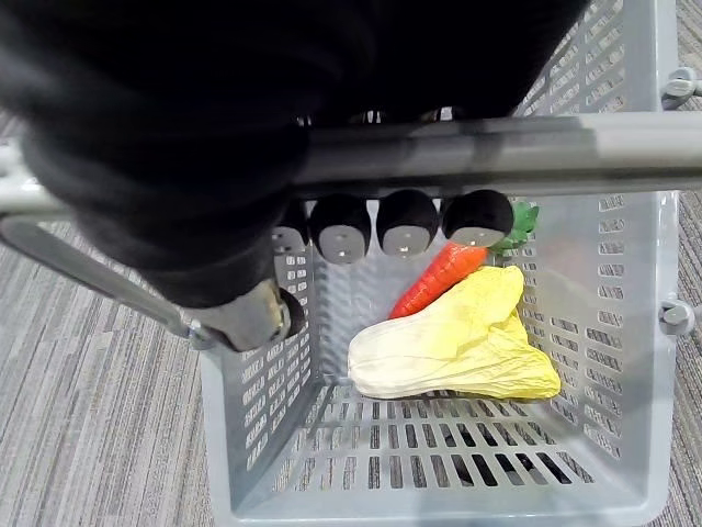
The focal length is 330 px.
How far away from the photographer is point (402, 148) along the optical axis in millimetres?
75

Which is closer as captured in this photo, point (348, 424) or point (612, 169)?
point (612, 169)

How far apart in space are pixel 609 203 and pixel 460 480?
209mm

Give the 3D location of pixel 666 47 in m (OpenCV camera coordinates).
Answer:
(0.156, -0.110, 0.154)

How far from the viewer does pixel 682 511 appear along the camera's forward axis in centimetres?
41.7

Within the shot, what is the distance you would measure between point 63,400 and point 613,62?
3.279ft

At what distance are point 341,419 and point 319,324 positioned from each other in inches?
4.53

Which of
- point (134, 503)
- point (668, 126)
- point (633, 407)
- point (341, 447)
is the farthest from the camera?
point (134, 503)

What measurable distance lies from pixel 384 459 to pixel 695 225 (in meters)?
0.644

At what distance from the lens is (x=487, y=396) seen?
1.031ft

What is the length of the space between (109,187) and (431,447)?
26.8cm

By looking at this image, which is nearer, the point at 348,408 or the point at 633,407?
the point at 633,407

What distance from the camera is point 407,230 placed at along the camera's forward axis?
0.260 feet

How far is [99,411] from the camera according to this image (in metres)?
0.675

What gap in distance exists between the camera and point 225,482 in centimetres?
19.5

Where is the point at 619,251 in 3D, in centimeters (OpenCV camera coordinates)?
(17.2, -1.5, 20.5)

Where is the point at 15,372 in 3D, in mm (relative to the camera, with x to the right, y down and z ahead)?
(-774, 228, 774)

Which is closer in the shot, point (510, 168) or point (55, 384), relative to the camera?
point (510, 168)

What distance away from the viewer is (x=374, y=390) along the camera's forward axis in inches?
11.83

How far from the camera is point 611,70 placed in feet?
0.617

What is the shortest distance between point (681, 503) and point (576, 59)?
0.569 m

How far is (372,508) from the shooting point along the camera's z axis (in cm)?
20.1

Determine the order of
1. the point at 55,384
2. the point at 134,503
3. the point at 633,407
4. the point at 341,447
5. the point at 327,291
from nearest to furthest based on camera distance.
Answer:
the point at 633,407 → the point at 341,447 → the point at 327,291 → the point at 134,503 → the point at 55,384
